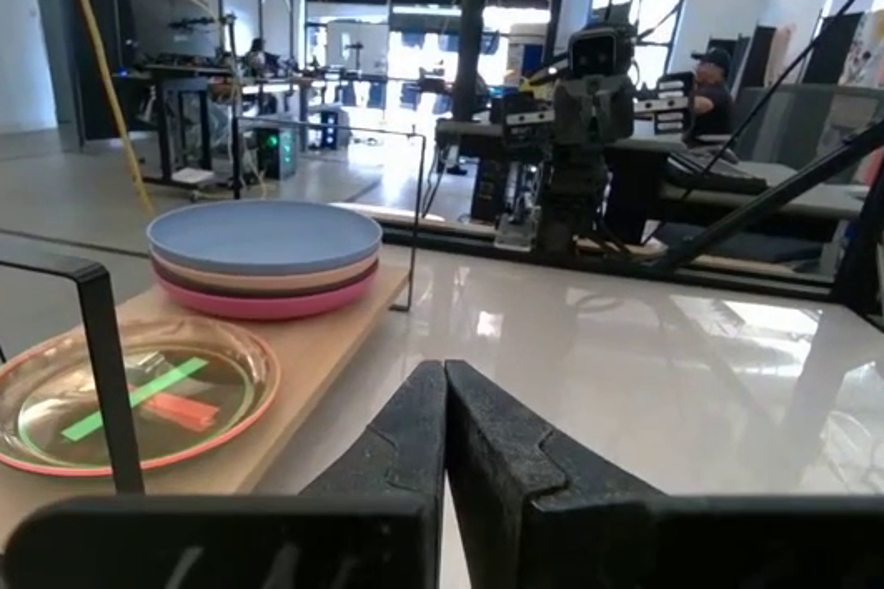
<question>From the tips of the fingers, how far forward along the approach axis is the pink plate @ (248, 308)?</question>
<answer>Close to 28.3 cm.</answer>
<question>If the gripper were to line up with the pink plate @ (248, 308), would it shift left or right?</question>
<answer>My answer: left.</answer>
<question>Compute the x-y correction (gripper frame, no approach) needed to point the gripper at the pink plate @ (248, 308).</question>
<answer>Move 12.2 cm to the left and 9.4 cm down.</answer>
